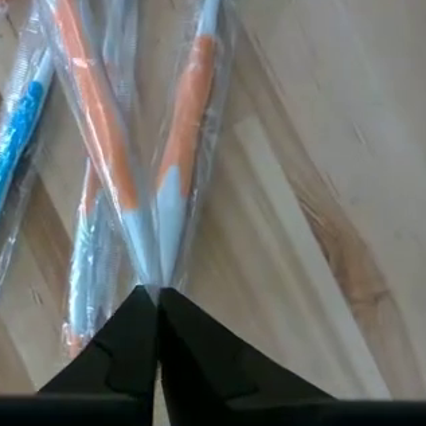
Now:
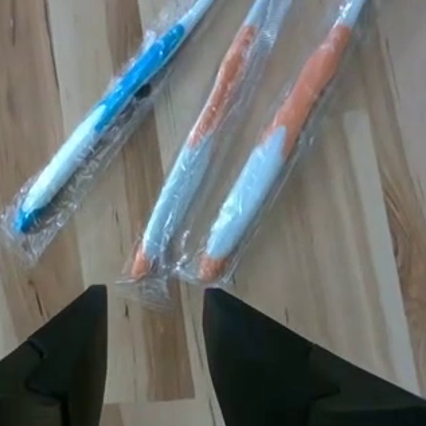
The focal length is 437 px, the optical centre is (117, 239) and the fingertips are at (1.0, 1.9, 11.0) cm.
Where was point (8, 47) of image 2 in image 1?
out of view
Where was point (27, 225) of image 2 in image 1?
out of view
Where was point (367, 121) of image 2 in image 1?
[259, 126]
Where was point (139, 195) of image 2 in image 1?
[53, 268]
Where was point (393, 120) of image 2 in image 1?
[284, 119]
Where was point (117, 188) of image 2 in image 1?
[30, 268]
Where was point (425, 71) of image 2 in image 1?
[302, 55]
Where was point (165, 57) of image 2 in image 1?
[33, 120]
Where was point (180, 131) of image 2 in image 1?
[72, 192]
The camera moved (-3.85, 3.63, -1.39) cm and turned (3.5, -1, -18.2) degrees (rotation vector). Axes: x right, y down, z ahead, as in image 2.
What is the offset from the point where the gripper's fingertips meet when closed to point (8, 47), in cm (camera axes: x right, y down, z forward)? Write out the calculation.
In image 1: out of view, so can't triangulate
Estimated depth: about 21.8 cm
Right of the camera = (x - centre x) * depth / focal length = (8 - 117) * 21.8 / 437 = -5.4 cm
Down from the camera = (y - centre y) * depth / focal length = (47 - 239) * 21.8 / 437 = -9.6 cm
From the fingertips = (right, down, depth) - fingertips = (-5.4, -9.6, 21.8) - (1.0, 1.9, 11.0) = (-6.4, -11.5, 10.8) cm
Between the fingers? no
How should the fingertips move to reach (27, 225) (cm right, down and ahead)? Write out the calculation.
In image 1: out of view, so can't triangulate
Estimated depth: about 20.7 cm
Right of the camera = (x - centre x) * depth / focal length = (27 - 117) * 20.7 / 437 = -4.3 cm
Down from the camera = (y - centre y) * depth / focal length = (225 - 239) * 20.7 / 437 = -0.7 cm
From the fingertips = (right, down, depth) - fingertips = (-4.3, -0.7, 20.7) - (1.0, 1.9, 11.0) = (-5.3, -2.6, 9.7) cm
Between the fingers? no
